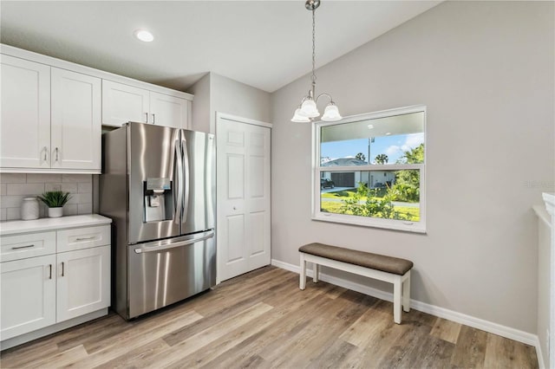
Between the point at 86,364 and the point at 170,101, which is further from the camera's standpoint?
the point at 170,101

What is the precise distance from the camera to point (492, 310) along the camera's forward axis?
2303 mm

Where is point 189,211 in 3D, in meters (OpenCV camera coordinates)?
(-0.93, 0.29, 2.80)

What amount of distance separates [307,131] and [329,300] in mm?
2111

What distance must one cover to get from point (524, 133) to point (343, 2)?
1.90 metres

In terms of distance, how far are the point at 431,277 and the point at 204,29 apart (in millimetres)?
3277

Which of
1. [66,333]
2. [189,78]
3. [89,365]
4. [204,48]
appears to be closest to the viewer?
[89,365]

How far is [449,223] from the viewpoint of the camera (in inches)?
99.2

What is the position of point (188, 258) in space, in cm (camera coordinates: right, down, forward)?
(-94, 79, 280)

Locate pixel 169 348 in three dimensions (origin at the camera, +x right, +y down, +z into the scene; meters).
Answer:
(-0.84, 1.29, 2.06)

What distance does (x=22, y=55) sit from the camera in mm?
2244

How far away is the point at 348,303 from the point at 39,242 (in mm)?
2890

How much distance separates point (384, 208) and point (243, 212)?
1.81m

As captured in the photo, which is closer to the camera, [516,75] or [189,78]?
[516,75]

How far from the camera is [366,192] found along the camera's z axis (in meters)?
3.19

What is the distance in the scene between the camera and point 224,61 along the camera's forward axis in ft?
9.98

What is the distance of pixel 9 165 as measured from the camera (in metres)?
2.22

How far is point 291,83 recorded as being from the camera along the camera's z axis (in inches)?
146

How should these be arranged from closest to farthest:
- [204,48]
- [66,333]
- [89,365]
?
[89,365] < [66,333] < [204,48]

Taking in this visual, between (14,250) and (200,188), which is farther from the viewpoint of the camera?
(200,188)

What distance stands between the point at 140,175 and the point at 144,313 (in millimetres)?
1293

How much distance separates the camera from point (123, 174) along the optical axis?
246cm

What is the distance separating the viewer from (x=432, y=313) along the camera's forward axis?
8.50 feet
